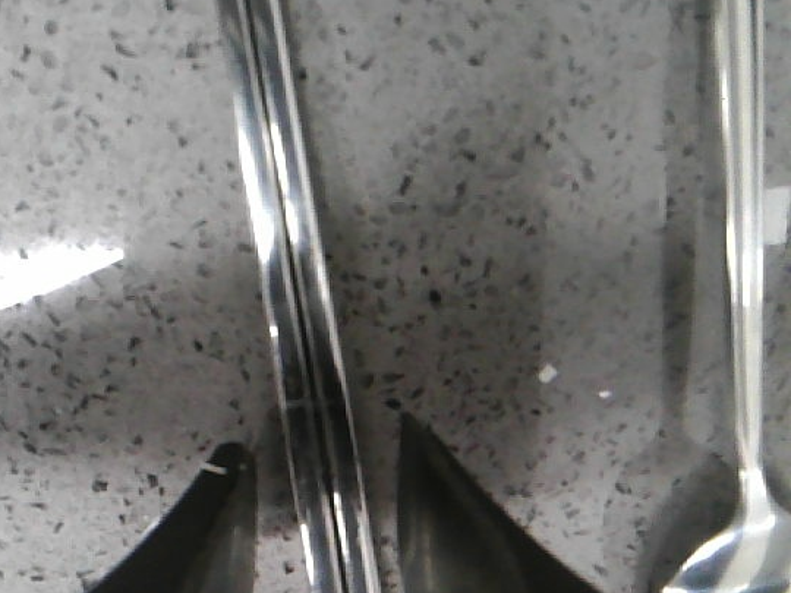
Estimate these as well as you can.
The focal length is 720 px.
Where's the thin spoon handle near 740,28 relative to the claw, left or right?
Easy: right.
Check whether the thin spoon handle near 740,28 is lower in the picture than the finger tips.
No.
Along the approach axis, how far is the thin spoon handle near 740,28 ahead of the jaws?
Approximately 1.2 in.
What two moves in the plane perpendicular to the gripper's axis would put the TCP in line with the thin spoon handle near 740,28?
It's 2.6 in right and 2.8 in up in the gripper's frame.
